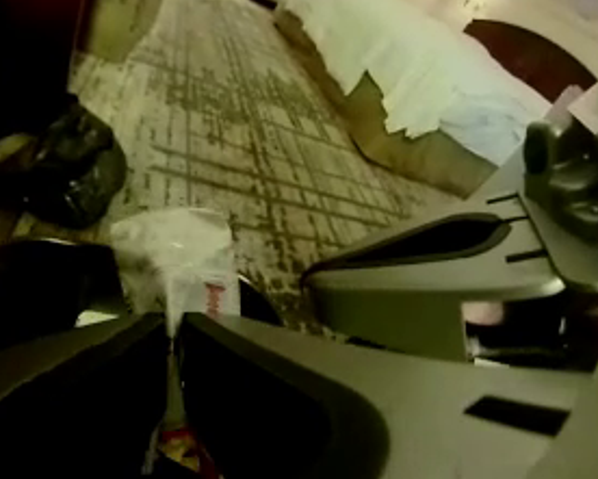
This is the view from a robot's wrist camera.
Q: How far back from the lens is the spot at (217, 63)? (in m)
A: 1.356 m
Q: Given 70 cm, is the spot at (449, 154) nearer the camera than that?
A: No
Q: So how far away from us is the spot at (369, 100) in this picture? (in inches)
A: 56.9 in
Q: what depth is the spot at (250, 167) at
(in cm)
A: 99.1 cm
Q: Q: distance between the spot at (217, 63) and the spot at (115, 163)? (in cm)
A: 100.8 cm
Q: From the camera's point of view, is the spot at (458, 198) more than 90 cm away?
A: Yes
